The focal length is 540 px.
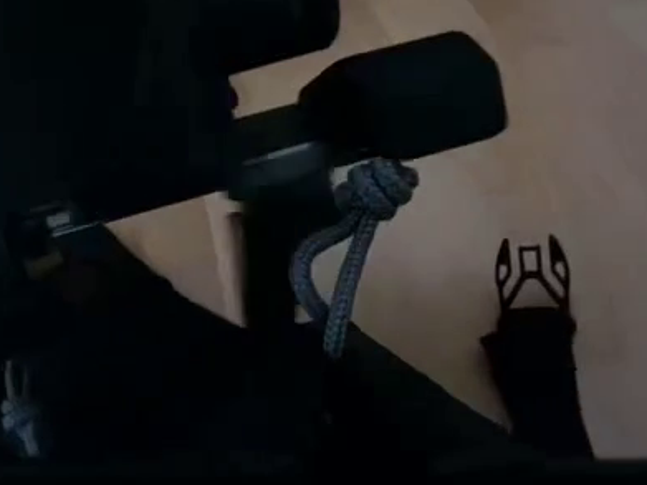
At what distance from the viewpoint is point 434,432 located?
0.063 m

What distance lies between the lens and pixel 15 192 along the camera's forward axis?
0.242 ft

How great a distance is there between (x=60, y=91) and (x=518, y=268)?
7.55 inches

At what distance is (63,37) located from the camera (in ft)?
0.219

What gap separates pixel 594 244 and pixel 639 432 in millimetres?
69

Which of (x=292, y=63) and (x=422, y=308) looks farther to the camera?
(x=292, y=63)

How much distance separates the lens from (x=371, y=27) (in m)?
0.320

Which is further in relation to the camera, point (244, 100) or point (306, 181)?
point (244, 100)

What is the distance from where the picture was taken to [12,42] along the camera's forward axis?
0.212ft

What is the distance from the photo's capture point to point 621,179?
222 millimetres

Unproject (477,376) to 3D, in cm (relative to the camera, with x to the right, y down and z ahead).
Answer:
(5.8, 5.1, 20.9)

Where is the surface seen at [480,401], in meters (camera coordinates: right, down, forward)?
(0.058, 0.059, 0.204)

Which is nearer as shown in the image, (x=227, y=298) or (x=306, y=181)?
(x=306, y=181)

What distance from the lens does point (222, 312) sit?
0.267 m

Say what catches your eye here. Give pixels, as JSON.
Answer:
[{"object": "grey knotted zipper cord", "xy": [349, 254]}]

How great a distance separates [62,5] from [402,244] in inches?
7.74

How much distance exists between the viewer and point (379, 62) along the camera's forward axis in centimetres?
12.1

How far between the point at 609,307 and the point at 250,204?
0.147 m
